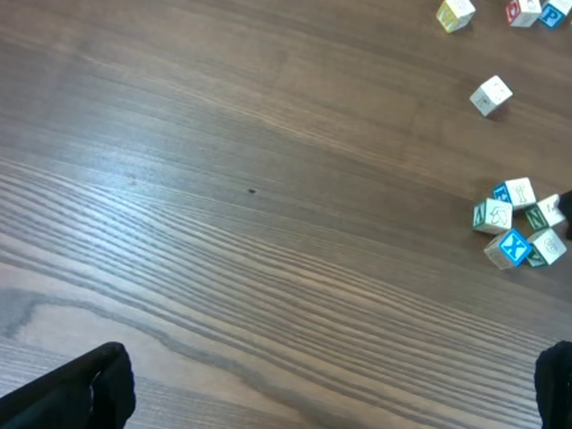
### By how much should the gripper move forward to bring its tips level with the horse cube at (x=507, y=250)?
about 31.2 centimetres

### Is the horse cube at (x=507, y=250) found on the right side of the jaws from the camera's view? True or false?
true

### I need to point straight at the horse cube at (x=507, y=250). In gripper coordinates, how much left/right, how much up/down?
right 17.1 centimetres, down 15.9 centimetres

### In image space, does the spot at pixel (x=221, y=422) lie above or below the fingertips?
below

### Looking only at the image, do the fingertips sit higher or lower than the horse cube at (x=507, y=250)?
lower

